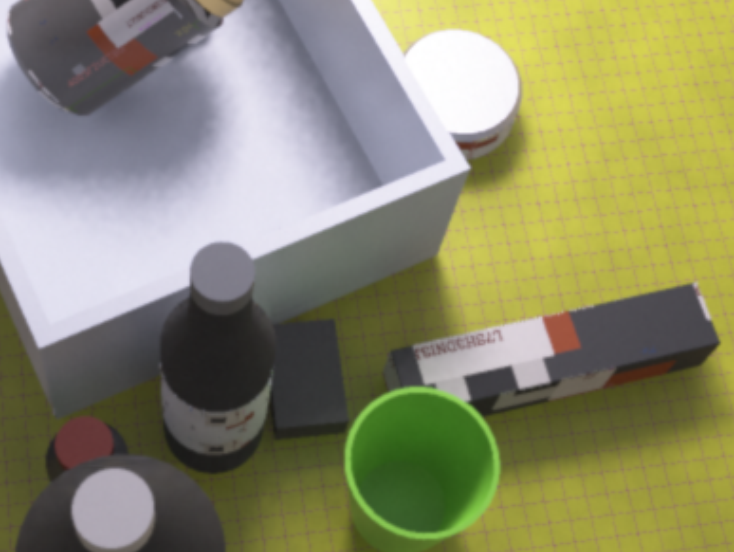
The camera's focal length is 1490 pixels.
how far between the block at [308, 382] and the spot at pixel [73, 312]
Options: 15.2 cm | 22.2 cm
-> 15.2 cm
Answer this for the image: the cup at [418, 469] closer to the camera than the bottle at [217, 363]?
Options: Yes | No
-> No
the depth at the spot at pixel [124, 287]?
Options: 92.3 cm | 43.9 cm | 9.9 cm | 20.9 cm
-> 92.3 cm
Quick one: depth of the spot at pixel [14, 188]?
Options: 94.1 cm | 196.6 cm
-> 94.1 cm
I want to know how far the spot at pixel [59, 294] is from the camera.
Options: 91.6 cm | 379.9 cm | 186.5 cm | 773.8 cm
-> 91.6 cm
